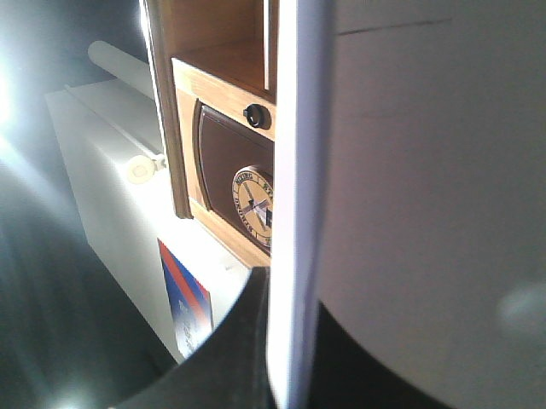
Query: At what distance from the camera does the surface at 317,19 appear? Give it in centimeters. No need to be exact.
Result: approx. 7 centimeters
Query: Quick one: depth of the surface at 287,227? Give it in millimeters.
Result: approx. 78 millimeters
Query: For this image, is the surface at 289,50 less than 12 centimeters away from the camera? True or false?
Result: true
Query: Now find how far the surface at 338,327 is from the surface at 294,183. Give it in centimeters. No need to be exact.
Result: approx. 3 centimeters
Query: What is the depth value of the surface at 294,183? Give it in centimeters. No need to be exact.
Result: approx. 7 centimeters
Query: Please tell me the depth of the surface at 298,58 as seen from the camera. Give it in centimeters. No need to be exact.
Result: approx. 7 centimeters
